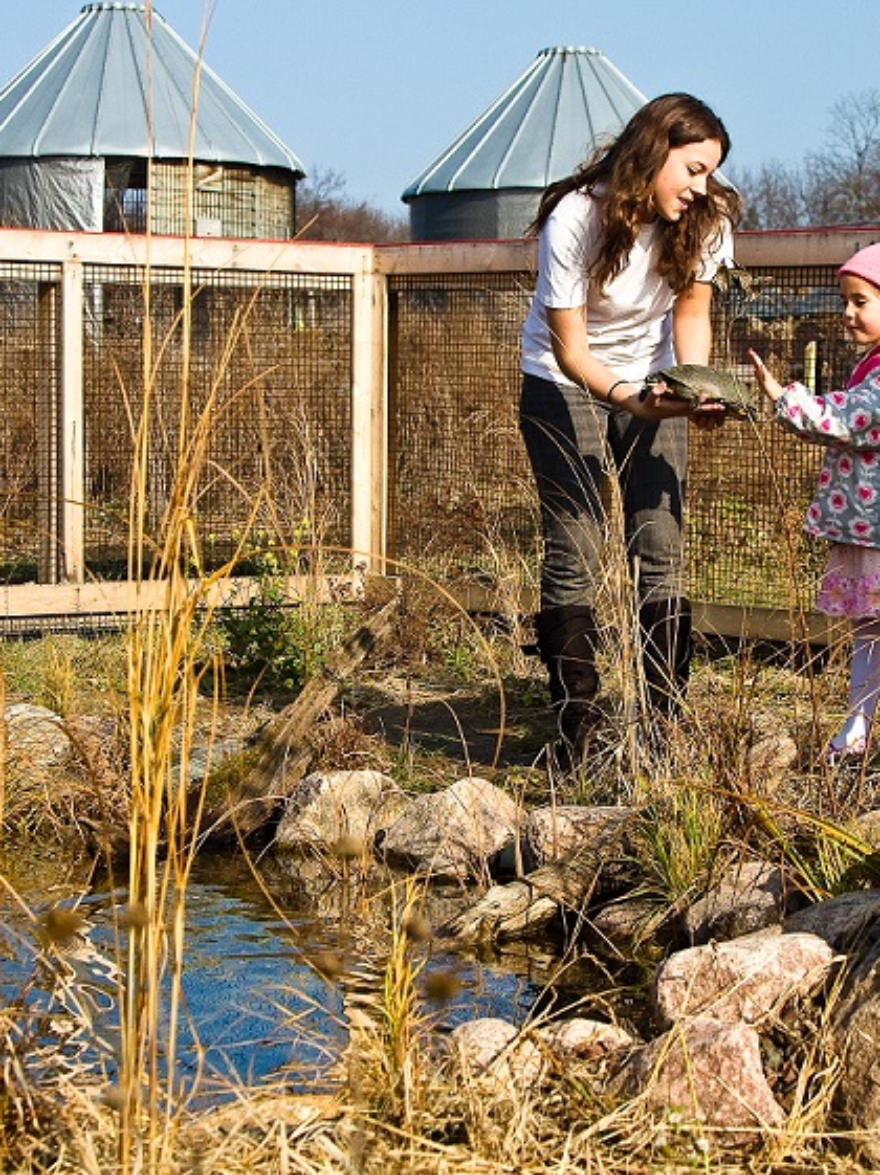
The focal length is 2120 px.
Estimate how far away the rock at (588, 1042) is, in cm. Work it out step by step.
Edge pixels: (542, 1035), (634, 1045)
Real size ≈ 15.9 cm
Size in the image = √((634 − 542)² + (1045 − 1035)²) = 93 px
Depth = focal length × real size ÷ size in the image = 2120 × 15.9 ÷ 93 = 362.5 cm
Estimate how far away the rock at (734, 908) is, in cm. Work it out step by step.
Edge pixels: (682, 920), (785, 885)
Real size ≈ 22.8 cm
Size in the image = √((785 − 682)² + (920 − 885)²) = 109 px
Depth = focal length × real size ÷ size in the image = 2120 × 22.8 ÷ 109 = 443.4 cm
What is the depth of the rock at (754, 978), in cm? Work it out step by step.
Edge pixels: (652, 1002), (835, 959)
Real size ≈ 33.0 cm
Size in the image = √((835 − 652)² + (1002 − 959)²) = 188 px
Depth = focal length × real size ÷ size in the image = 2120 × 33.0 ÷ 188 = 372.1 cm
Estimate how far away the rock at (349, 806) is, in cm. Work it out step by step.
Edge pixels: (282, 810), (405, 809)
Real size ≈ 32.9 cm
Size in the image = √((405 − 282)² + (810 − 809)²) = 123 px
Depth = focal length × real size ÷ size in the image = 2120 × 32.9 ÷ 123 = 567.1 cm
